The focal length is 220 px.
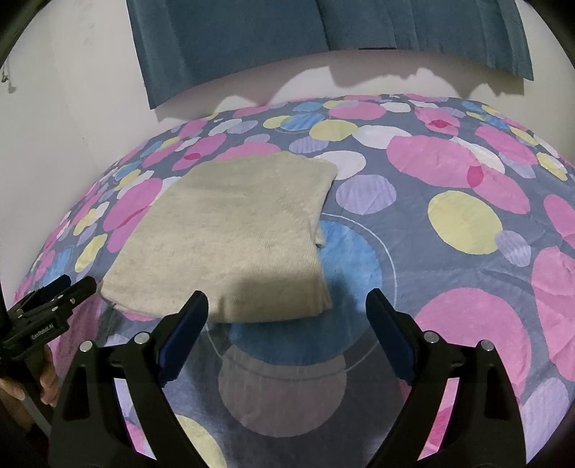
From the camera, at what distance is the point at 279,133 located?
44.8 centimetres

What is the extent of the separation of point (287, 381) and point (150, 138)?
102.7cm

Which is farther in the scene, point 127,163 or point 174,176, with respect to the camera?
point 127,163

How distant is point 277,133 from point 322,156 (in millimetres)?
173

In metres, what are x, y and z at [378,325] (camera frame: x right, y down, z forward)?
(0.044, 0.045, 0.092)

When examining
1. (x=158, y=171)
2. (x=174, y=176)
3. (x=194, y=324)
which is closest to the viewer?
(x=194, y=324)

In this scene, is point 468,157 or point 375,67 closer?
point 468,157

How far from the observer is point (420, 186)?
230mm

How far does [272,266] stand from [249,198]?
3.60 inches

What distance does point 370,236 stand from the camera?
19.2 cm

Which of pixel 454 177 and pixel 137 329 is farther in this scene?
pixel 454 177

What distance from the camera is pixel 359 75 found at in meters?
0.583

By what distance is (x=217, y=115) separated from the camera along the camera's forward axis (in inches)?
27.38

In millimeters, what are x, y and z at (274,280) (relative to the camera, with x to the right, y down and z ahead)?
(-8, 33, 146)

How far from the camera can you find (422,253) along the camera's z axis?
164 millimetres

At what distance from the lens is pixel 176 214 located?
21.8 centimetres

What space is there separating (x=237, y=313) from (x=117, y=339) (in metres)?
0.141

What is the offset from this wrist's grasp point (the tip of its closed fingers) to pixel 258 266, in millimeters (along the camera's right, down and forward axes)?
(-21, -12, 27)

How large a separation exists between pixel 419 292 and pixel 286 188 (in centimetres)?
15.5

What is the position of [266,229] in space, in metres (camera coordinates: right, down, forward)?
(-0.016, -0.001, 0.175)

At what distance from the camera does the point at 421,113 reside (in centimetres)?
39.9

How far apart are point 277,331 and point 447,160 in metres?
0.326

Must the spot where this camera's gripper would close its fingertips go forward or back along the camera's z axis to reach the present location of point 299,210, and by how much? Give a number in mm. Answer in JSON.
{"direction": "forward", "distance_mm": 54}

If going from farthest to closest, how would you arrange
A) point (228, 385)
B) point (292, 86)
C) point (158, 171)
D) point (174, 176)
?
point (292, 86), point (158, 171), point (174, 176), point (228, 385)

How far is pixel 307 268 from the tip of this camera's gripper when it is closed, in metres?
0.023

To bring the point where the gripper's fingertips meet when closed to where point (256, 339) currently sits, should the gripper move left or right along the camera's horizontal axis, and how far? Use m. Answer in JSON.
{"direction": "left", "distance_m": 0.022}

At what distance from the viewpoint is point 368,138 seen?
0.346 meters
